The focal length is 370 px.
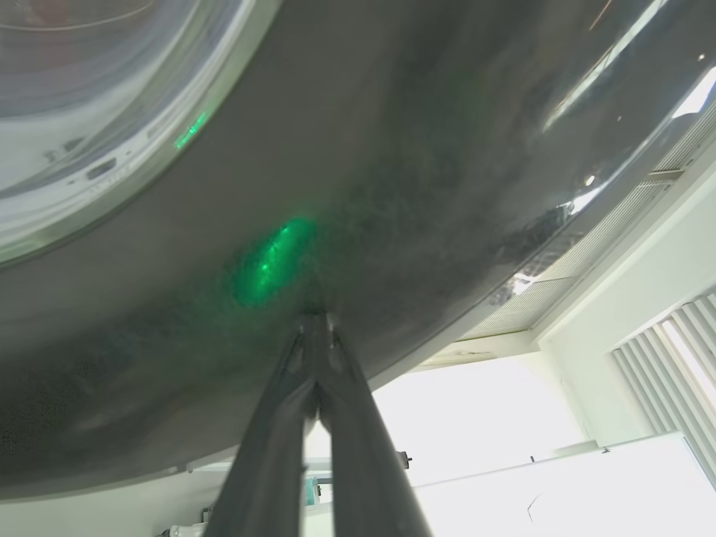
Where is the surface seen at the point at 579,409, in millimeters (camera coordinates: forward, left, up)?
(2512, -1447, -925)

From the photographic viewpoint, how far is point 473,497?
4.000 ft

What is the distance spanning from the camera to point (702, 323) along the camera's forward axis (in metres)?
1.890

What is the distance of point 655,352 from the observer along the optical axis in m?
2.088

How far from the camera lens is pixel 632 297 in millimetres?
2204

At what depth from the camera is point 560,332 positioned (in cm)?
273.1

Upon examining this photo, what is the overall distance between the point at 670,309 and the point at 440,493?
165.3cm

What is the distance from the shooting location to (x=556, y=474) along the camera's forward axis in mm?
1273

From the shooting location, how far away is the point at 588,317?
8.213 feet

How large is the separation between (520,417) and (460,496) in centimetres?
145.2

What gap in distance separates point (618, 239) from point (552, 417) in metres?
1.189

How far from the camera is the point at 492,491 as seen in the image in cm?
123.1

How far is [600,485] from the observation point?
1250 millimetres

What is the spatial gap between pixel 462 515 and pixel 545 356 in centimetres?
189.5

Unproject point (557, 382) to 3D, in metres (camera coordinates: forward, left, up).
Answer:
(2.636, -1.366, -0.786)

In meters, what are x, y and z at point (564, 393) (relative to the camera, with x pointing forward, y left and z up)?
(2.586, -1.390, -0.841)

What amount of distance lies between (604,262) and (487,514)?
5.990ft
